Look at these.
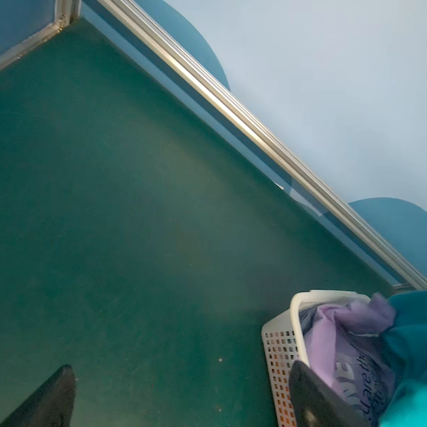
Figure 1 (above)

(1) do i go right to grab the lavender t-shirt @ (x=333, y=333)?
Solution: yep
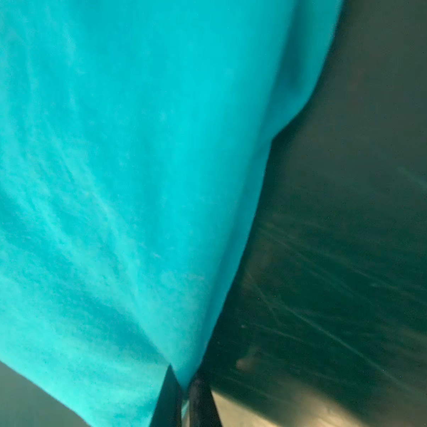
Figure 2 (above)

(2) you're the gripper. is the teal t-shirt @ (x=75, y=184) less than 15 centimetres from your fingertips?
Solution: yep
